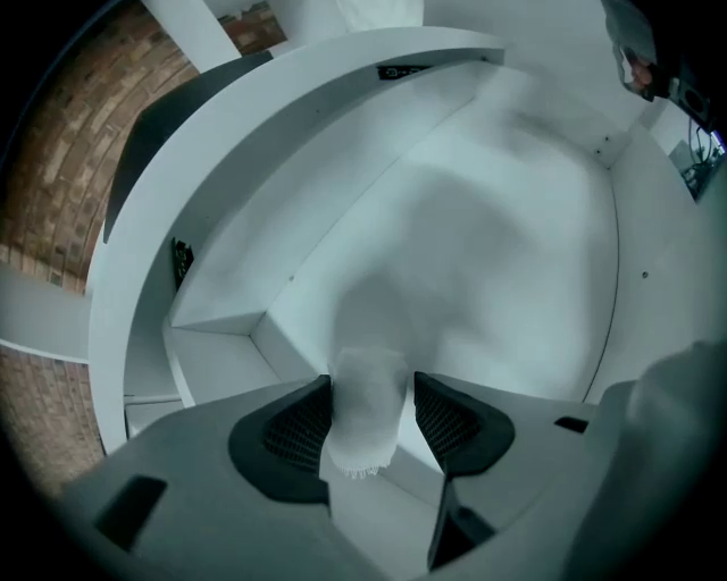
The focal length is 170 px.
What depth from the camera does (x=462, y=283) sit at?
118 millimetres

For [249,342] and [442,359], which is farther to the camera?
[249,342]

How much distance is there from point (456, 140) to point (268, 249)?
0.22 meters

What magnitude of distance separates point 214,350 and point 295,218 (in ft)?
0.38

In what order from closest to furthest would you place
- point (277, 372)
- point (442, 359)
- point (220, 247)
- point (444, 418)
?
point (444, 418) < point (220, 247) < point (442, 359) < point (277, 372)

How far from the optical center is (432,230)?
133 millimetres

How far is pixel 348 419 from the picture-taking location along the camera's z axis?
0.09 metres

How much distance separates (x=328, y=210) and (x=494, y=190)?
153 mm

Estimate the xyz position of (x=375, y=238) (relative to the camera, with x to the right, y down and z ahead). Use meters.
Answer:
(0.007, -0.045, 0.144)

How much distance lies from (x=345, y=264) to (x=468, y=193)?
128mm

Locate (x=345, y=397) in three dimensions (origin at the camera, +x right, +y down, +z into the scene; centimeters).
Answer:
(-1.3, 6.4, 9.2)

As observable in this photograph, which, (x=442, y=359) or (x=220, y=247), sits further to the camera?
(x=442, y=359)

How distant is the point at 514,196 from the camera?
0.12 meters

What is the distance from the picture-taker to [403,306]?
127mm

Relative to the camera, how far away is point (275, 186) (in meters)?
0.09

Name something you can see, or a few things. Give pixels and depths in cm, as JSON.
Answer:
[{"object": "bare white drawer floor", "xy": [500, 250], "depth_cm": 11.5}]

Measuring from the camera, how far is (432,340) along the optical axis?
4.58 inches

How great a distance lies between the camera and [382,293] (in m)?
0.13
